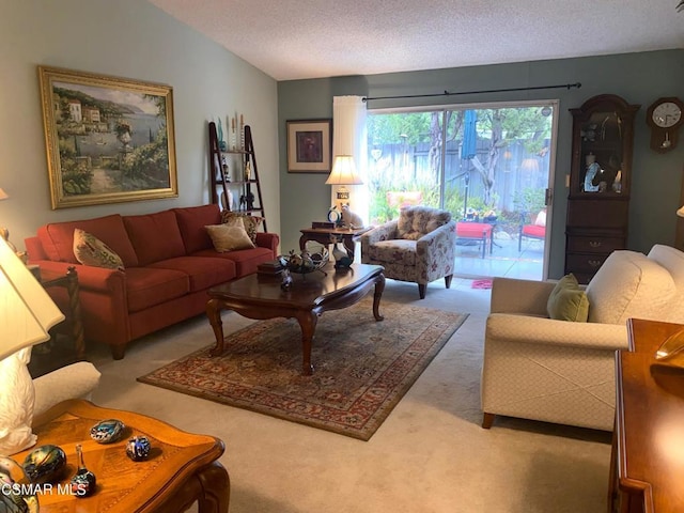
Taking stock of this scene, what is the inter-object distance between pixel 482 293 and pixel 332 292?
2.42m

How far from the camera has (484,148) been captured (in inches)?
235

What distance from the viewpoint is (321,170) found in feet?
22.1

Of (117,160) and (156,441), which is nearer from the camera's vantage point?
(156,441)

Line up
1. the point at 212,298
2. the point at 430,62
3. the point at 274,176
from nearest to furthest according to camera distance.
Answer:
1. the point at 212,298
2. the point at 430,62
3. the point at 274,176

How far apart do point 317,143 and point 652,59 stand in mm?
3644

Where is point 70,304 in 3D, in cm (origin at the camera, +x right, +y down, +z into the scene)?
(-180, 31, 354)

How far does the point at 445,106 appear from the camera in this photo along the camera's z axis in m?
5.98

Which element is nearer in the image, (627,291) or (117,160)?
(627,291)

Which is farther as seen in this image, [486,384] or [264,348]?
[264,348]

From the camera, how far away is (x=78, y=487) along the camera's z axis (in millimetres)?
1333

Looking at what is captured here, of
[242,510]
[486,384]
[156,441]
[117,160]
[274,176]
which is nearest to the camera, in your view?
[156,441]

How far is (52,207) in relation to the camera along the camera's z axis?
13.7ft

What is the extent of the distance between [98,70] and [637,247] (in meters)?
5.24

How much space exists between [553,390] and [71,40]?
4226 mm

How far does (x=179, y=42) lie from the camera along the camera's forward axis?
5199mm

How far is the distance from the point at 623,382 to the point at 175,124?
15.8ft

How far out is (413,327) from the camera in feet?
14.1

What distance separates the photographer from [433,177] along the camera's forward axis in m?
6.28

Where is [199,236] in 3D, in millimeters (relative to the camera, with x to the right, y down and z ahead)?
(-1366, -189, 5137)

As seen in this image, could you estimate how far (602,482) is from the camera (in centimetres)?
229

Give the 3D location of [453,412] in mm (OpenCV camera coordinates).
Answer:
(611, 850, 2934)

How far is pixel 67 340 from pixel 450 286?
143 inches
